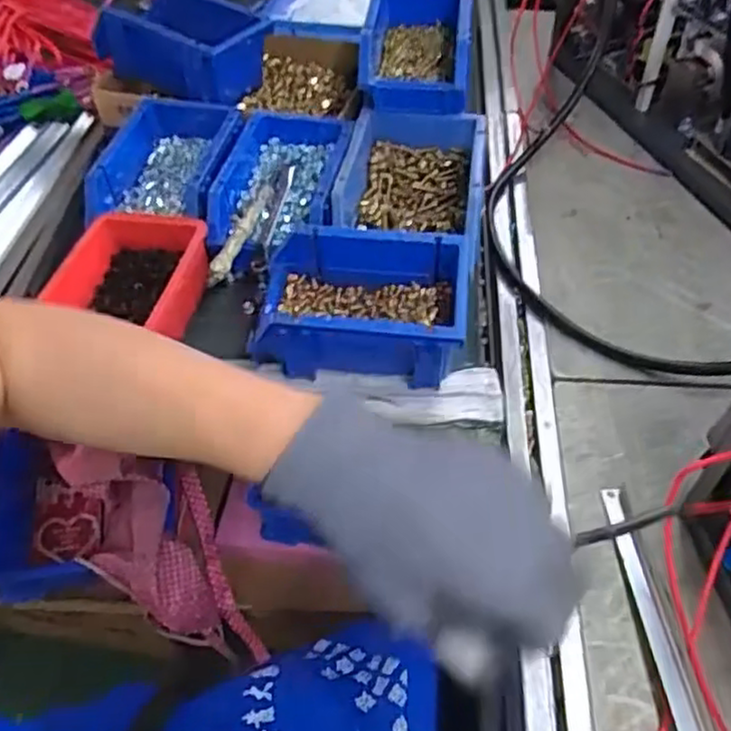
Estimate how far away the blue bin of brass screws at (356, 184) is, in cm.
61.6
